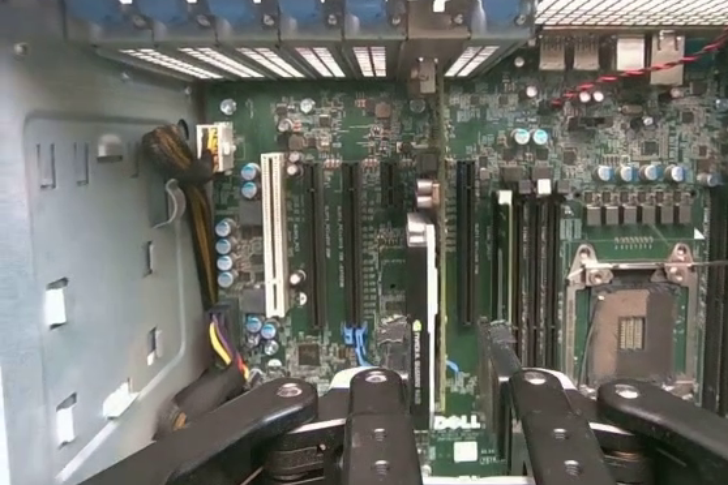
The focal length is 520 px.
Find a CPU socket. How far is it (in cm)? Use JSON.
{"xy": [633, 322], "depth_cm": 29.2}
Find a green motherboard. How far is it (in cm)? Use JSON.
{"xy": [380, 193], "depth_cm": 28.0}
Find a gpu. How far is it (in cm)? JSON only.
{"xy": [420, 310], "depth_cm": 20.7}
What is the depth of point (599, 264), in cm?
28.6
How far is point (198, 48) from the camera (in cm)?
17.9
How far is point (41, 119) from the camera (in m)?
0.152
